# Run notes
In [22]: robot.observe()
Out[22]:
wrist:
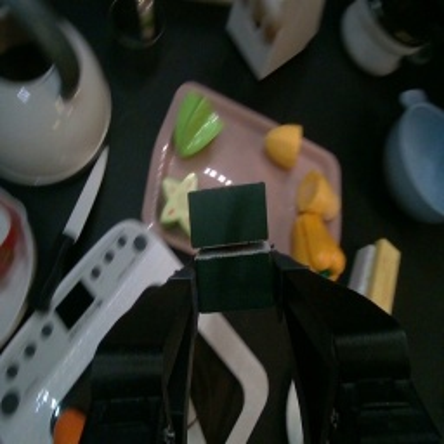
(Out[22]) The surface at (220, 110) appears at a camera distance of 0.314 m.
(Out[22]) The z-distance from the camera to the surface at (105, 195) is 0.264 m.
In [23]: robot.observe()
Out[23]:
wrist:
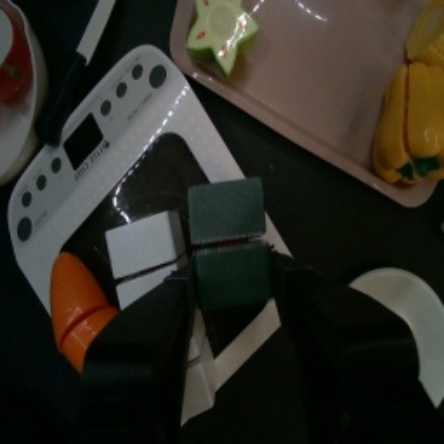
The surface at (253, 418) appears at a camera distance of 0.204 m.
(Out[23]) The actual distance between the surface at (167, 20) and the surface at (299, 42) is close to 0.098 m.
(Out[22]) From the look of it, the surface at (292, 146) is 0.300 m from the camera.
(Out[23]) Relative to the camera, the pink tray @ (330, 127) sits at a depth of 0.201 m.
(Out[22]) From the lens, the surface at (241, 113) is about 0.317 m away.
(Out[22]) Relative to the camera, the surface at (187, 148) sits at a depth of 0.282 m.
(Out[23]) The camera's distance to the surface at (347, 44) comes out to 0.198 m.
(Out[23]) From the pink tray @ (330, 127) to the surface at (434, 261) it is 0.107 m.
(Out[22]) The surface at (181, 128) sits 0.281 m from the camera.
